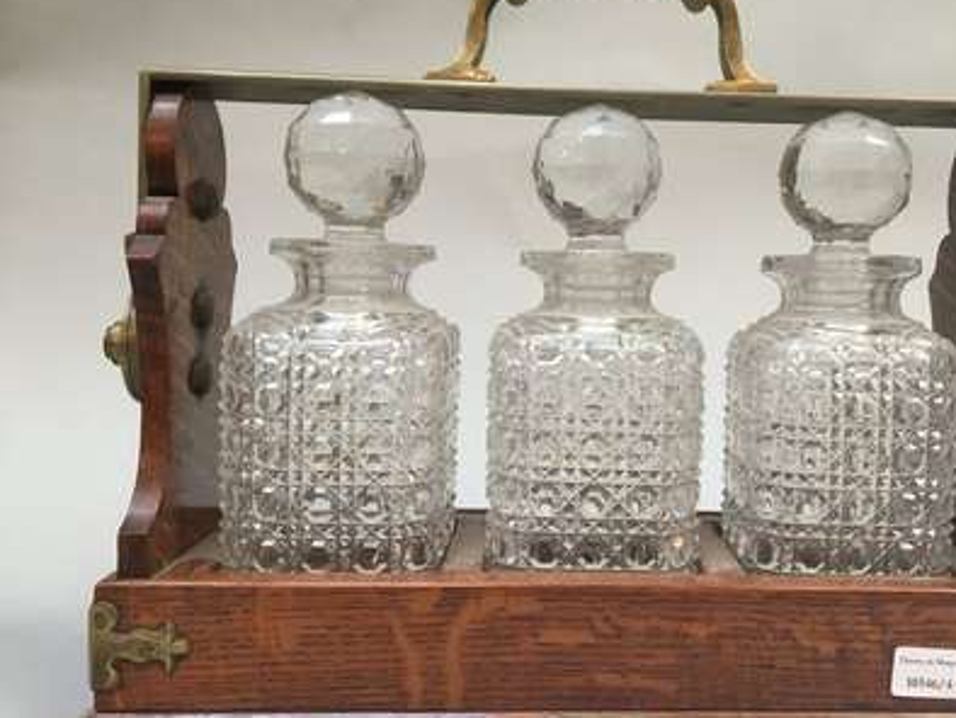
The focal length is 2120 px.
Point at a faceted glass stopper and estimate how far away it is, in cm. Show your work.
Pixel: (355, 161)
Edges: (297, 120), (408, 202)
Span in the image = sqrt((408 - 297)^2 + (202 - 120)^2) = 138 px
Physical span: about 5.2 cm
Distance from the camera = focal length * physical span / span in the image = 2120 * 5.2 / 138 = 79.9 cm
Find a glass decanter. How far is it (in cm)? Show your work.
Pixel: (340, 369)
Edges: (331, 568), (360, 93)
Span in the image = sqrt((360 - 331)^2 + (568 - 93)^2) = 476 px
Physical span: about 17.5 cm
Distance from the camera = focal length * physical span / span in the image = 2120 * 17.5 / 476 = 77.9 cm
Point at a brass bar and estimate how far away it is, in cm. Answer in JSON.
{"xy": [573, 100], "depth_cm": 80.1}
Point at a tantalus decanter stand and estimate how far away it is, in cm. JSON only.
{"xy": [573, 624], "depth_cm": 75.1}
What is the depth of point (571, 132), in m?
0.79
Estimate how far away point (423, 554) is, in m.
0.78
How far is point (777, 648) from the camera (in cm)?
75.6
